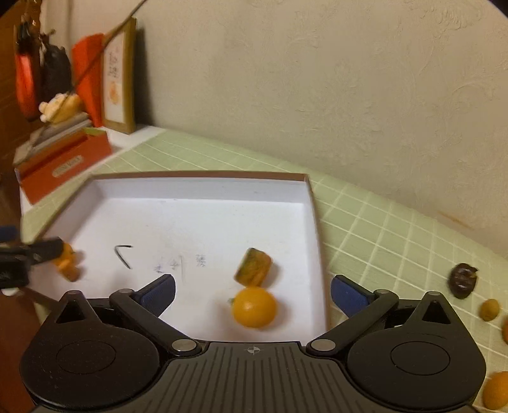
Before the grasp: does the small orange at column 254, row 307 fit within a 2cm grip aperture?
no

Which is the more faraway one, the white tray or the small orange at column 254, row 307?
the white tray

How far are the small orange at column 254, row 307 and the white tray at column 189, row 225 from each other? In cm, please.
~14.6cm

